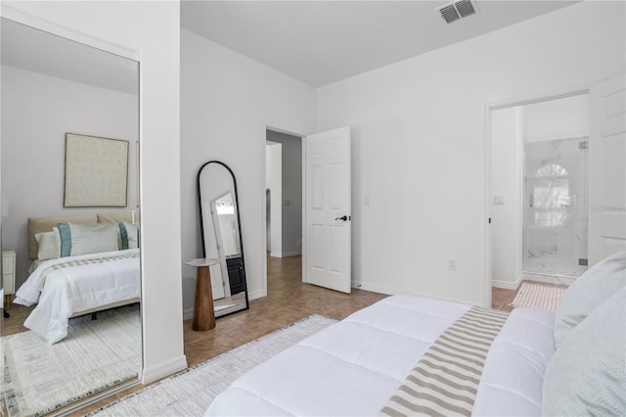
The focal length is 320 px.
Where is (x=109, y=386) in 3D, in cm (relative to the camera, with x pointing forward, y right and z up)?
(191, -122, -106)

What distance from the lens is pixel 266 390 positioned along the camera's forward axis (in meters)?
0.94

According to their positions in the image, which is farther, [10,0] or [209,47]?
[209,47]

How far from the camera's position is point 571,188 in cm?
459

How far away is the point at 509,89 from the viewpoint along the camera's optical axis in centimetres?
313

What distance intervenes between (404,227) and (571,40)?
233cm

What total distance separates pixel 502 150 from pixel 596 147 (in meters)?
1.87

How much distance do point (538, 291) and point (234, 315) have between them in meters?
3.79

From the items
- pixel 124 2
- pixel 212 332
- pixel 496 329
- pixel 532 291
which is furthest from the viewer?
pixel 532 291

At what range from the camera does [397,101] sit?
3898mm

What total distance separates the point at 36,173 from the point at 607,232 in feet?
12.5

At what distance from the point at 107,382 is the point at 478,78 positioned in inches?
160

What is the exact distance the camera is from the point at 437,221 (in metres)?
3.60

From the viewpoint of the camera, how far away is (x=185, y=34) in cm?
311

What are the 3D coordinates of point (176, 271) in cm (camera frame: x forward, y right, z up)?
(215, -92, -43)

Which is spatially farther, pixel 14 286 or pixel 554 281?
pixel 554 281

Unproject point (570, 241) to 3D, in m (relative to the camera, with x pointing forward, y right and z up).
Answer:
(4.61, 3.73, -0.47)

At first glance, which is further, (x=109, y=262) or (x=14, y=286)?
(x=109, y=262)

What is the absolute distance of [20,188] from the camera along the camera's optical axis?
5.26ft

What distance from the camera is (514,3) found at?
2.73 meters

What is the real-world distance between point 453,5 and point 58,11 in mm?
2873

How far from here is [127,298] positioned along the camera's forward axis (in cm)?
200

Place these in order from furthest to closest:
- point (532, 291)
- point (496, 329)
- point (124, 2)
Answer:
point (532, 291), point (124, 2), point (496, 329)
